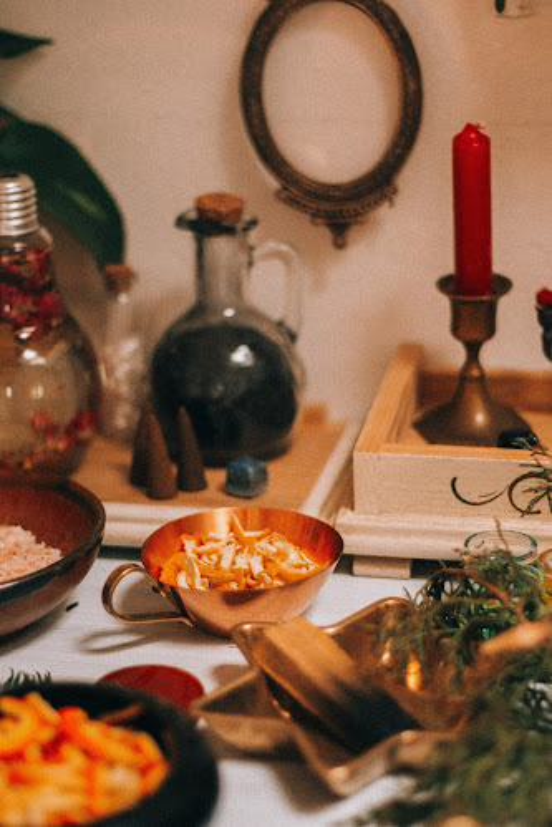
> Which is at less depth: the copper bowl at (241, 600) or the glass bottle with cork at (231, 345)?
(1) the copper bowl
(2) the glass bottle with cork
1
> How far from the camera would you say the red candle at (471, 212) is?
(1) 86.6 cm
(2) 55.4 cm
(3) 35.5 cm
1
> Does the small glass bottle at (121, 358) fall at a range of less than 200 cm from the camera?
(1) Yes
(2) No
1
